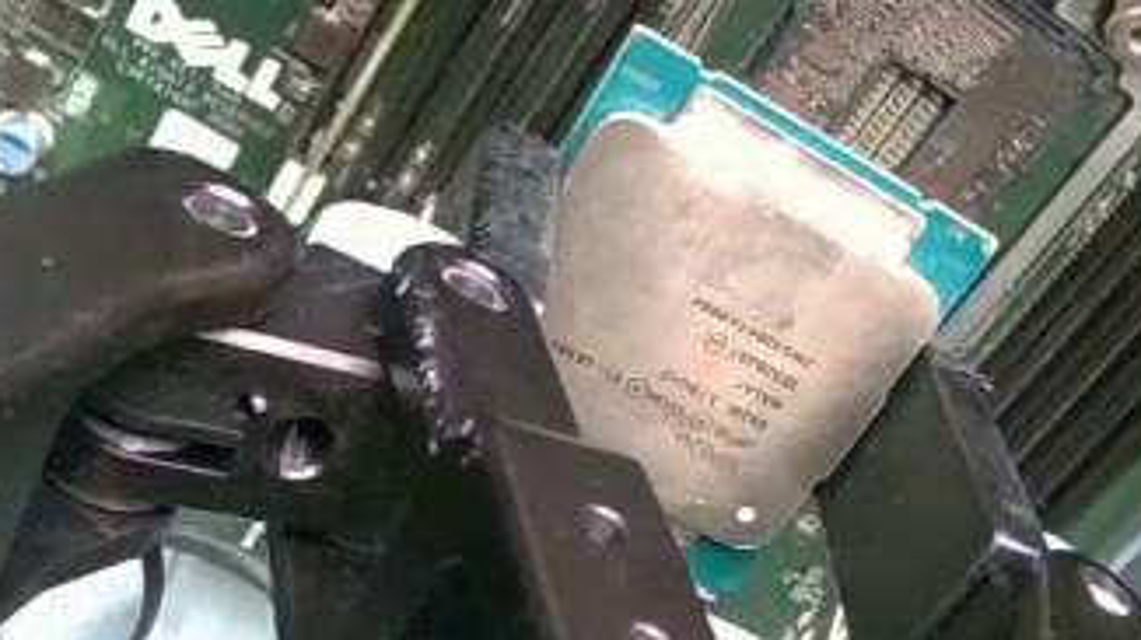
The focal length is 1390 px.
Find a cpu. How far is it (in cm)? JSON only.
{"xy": [743, 292], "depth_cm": 14.3}
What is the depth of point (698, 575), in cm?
16.2
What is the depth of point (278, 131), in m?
0.232
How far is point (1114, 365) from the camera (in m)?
0.259
